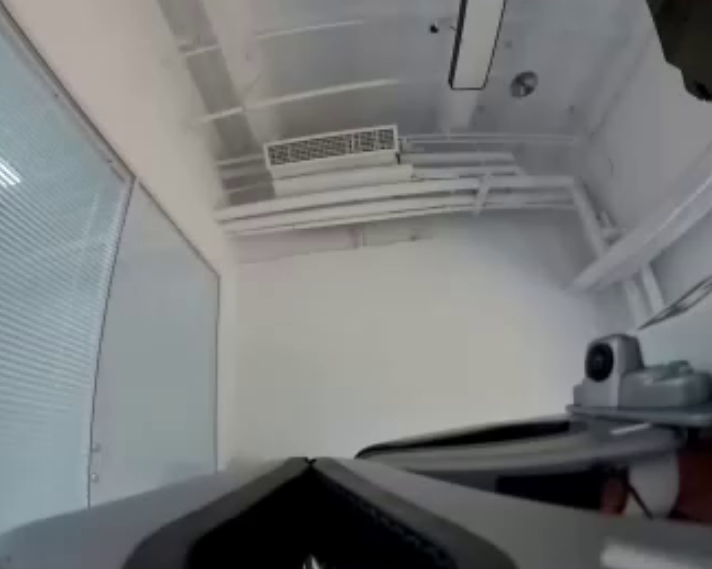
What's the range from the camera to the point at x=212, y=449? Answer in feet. 6ft
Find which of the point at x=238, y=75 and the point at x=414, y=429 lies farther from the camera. The point at x=414, y=429
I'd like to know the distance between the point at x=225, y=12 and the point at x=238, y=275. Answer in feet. 6ft
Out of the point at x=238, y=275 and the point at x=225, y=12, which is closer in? The point at x=225, y=12
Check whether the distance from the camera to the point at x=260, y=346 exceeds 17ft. No
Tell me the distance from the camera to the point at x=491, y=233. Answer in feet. 10ft
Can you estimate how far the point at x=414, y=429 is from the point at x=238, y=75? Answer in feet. 9ft
